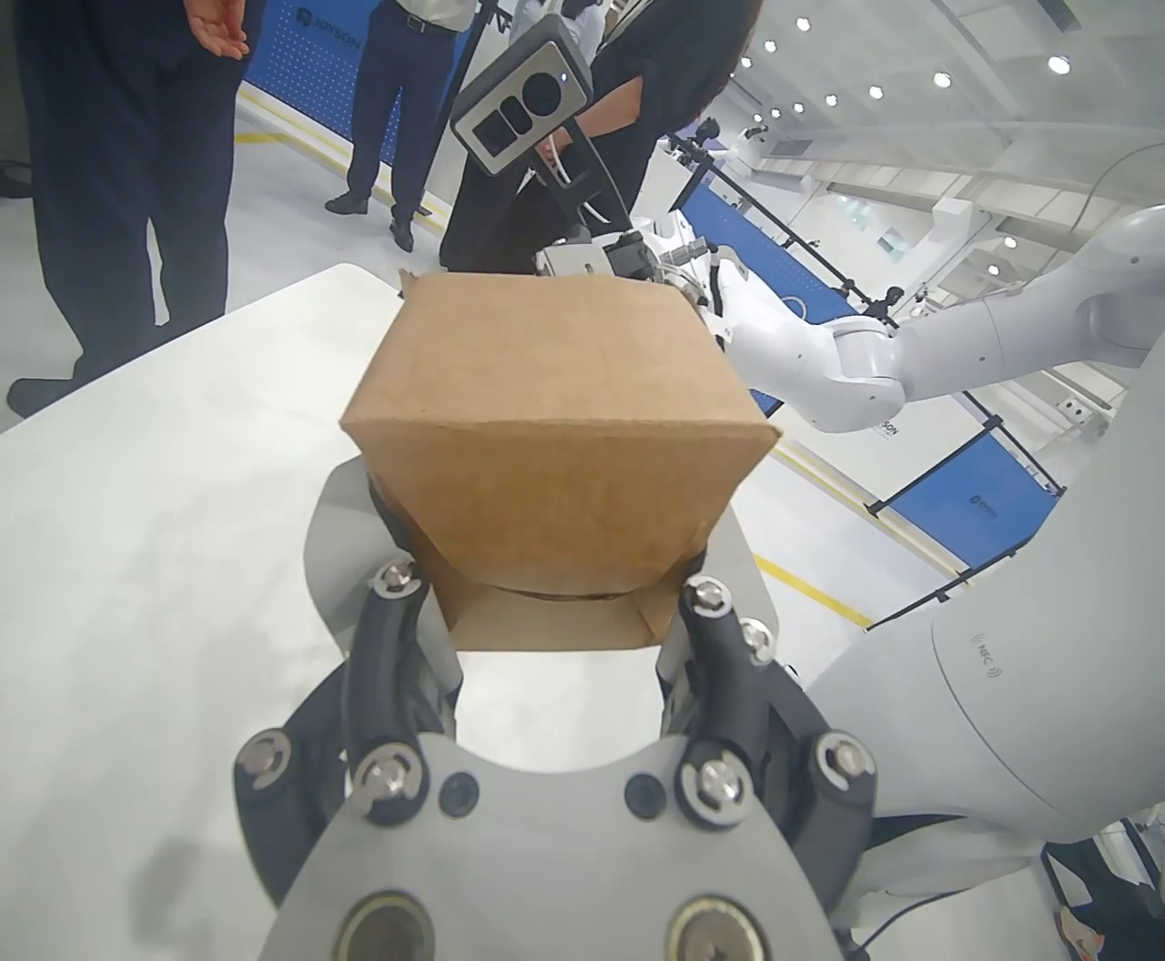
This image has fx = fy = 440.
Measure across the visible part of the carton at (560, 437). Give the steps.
Actual size: about 9.9 cm
Edge pixels: (558, 651), (562, 277)
Size in the image = sqrt((562 - 558)^2 + (651 - 277)^2) = 374 px
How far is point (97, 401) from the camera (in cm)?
30.7
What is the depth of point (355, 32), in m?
2.170
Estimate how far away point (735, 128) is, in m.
5.067
